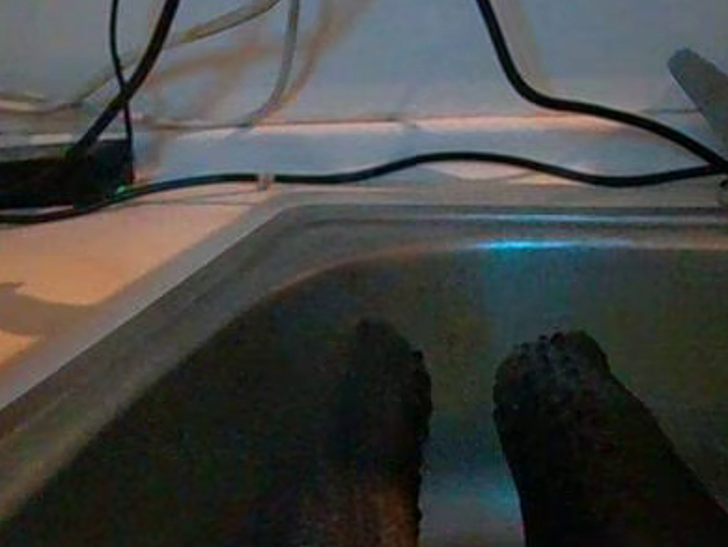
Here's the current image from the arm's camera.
Less than 60 centimeters from the camera: is that where the spot at <232, 391> is? Format: JSON
Answer:
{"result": true}
Depth estimate for the spot at <635, 536>, please. [centimeters] Format: JSON
Answer:
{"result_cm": 6.2}
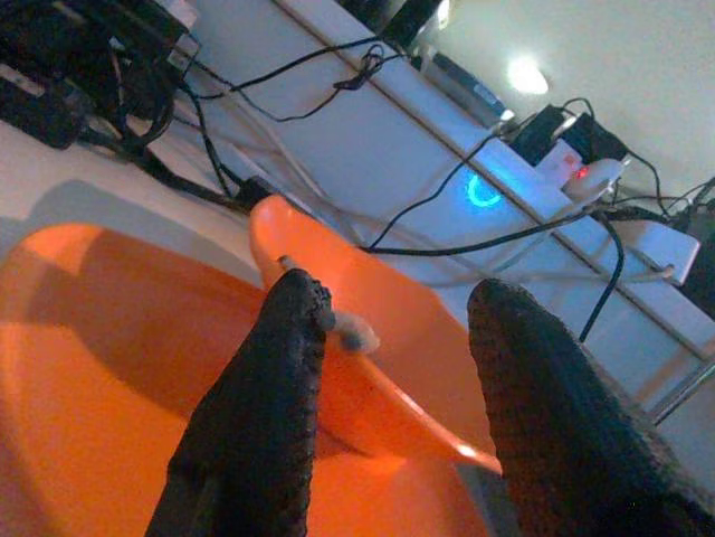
Less than 20 centimeters from the camera: is that where the spot at <323, 255> is? Format: JSON
Answer:
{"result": false}
Depth estimate for the spot at <227, 113>, please. [centimeters] Format: JSON
Answer:
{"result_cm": 52.5}
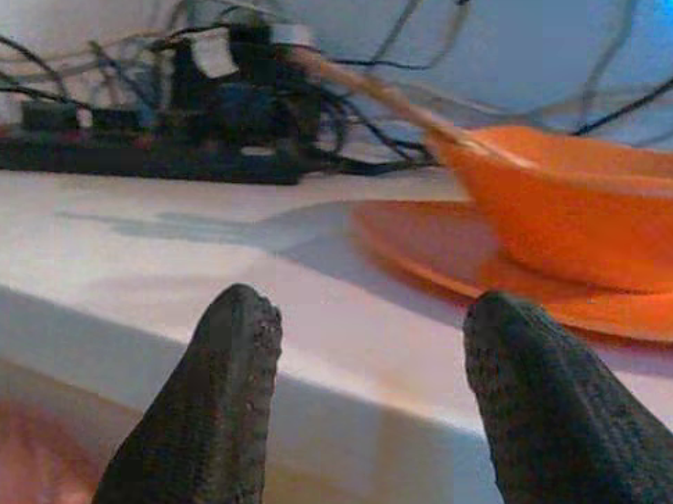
Less than 38 centimeters from the camera: is that where the spot at <203, 6> is? Format: JSON
Answer:
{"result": false}
Depth estimate for the spot at <68, 68>, please. [centimeters] Format: JSON
Answer:
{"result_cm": 59.9}
